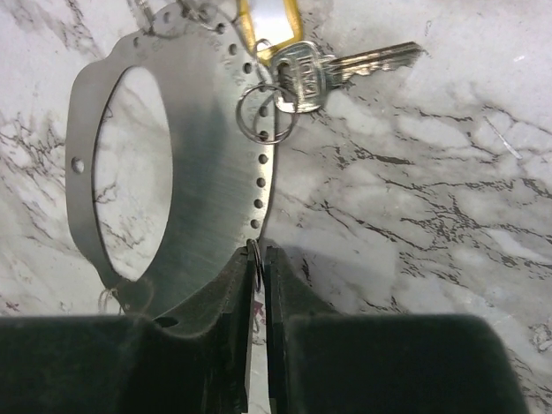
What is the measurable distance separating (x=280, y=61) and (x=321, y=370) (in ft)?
0.415

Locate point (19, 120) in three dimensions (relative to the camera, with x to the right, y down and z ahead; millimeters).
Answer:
(-148, -50, 198)

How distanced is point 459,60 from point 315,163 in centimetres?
6.0

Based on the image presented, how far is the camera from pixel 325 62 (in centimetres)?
12.9

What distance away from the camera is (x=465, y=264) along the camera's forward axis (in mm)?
127

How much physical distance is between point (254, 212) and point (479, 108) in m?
0.093

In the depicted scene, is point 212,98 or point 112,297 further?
point 112,297

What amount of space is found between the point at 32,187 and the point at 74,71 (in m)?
0.081

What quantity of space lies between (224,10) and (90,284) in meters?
0.172

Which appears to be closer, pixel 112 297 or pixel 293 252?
pixel 293 252

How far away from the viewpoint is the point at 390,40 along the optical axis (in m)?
0.119

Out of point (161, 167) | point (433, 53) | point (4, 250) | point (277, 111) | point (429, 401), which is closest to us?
point (429, 401)

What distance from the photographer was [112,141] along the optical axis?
6.93 inches

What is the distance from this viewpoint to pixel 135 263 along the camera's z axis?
190 millimetres

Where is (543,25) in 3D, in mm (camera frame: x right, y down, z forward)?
(80, -55, 103)

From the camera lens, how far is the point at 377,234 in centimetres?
13.7

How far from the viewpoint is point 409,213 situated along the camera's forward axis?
0.130 m

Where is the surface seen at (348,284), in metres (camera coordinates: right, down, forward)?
(0.031, 0.033, 0.146)

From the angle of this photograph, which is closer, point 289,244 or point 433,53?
point 433,53

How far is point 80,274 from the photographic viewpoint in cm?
21.0

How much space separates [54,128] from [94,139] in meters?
0.030

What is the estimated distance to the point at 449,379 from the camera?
0.029 meters

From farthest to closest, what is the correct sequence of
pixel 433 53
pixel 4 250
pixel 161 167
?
1. pixel 4 250
2. pixel 161 167
3. pixel 433 53
